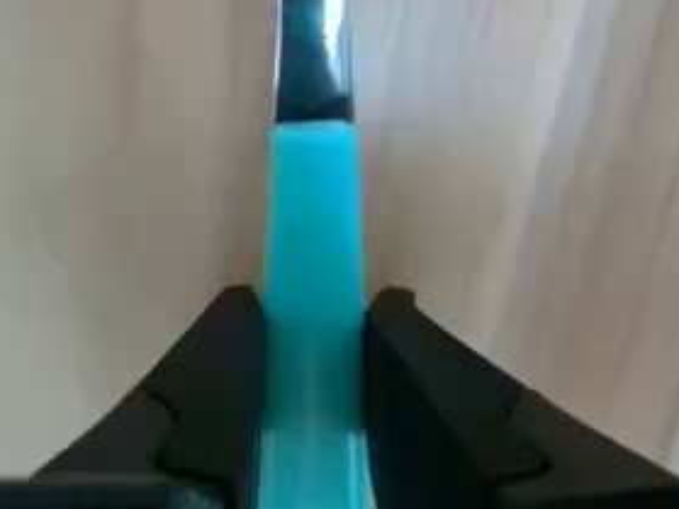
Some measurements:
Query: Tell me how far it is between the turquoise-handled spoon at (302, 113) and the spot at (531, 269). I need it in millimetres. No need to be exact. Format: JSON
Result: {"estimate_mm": 44}
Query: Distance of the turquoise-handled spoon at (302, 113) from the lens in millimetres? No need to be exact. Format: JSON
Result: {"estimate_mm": 104}
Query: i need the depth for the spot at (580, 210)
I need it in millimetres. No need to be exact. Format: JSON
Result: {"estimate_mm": 123}
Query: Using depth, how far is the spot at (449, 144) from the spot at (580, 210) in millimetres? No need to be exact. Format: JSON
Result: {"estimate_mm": 23}
